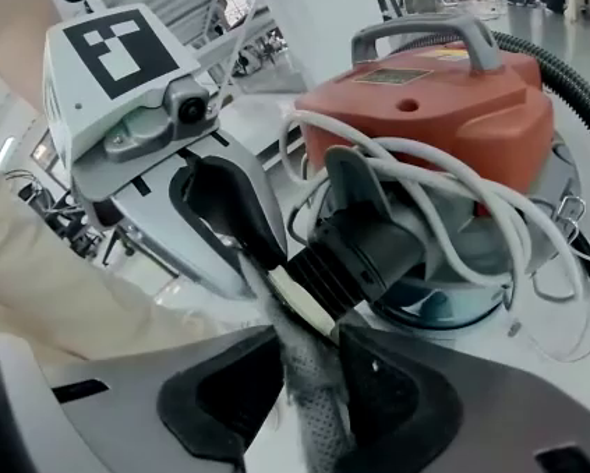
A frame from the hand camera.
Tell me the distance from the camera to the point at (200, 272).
113mm.

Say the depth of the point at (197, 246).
114mm.

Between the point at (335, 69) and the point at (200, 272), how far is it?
688mm.

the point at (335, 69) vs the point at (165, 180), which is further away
The point at (335, 69).

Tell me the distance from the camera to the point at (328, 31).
440mm.

